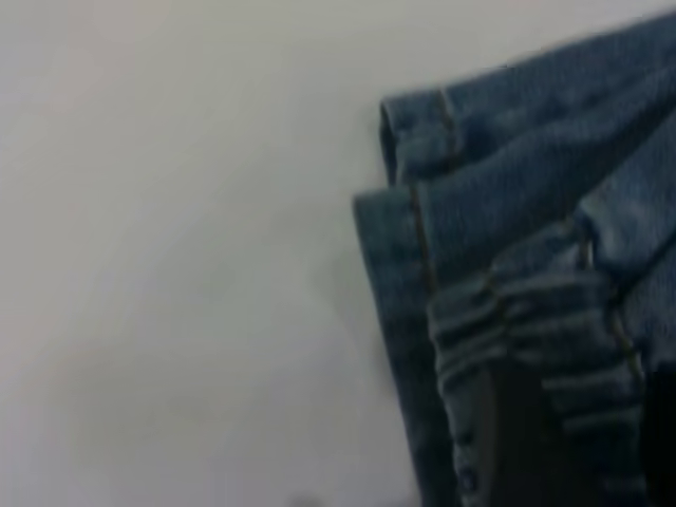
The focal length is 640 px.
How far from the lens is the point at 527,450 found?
0.091 m

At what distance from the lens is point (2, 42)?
0.235 metres

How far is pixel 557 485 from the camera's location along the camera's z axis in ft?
0.271

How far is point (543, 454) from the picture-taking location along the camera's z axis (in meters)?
0.090

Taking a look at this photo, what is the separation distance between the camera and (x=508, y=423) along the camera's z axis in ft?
0.322

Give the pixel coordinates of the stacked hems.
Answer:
(424, 191)
